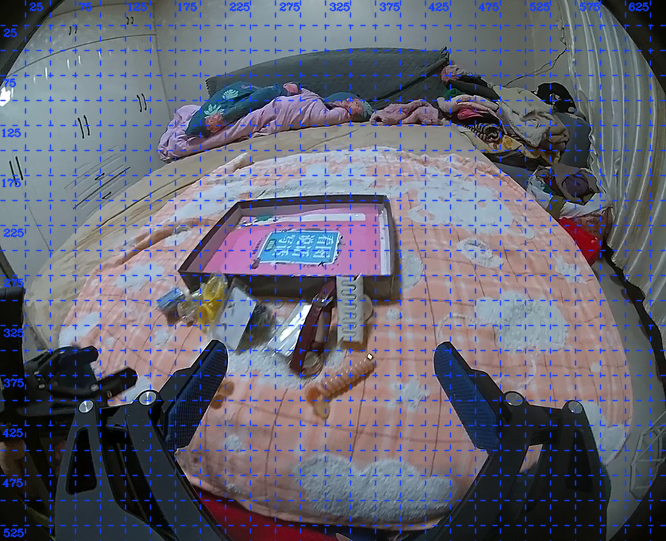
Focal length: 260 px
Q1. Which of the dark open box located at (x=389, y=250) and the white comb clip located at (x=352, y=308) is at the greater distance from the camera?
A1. the dark open box

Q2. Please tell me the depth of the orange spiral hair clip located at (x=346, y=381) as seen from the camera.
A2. 23.0 centimeters

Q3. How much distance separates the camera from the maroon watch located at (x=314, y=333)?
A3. 27.4 centimeters

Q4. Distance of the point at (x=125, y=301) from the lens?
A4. 35.7 centimeters

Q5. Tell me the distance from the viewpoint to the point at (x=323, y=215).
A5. 47.5 centimeters

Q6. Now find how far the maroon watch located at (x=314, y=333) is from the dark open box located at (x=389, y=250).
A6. 15.4 centimeters

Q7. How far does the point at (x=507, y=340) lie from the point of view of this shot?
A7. 23.7 centimeters

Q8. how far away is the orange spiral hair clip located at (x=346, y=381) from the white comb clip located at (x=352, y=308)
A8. 7.5 centimeters

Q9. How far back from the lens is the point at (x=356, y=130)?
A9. 120.0 centimeters

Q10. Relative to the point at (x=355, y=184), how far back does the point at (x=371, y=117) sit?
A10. 69.9 centimeters

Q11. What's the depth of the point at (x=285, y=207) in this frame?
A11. 49.3 centimeters

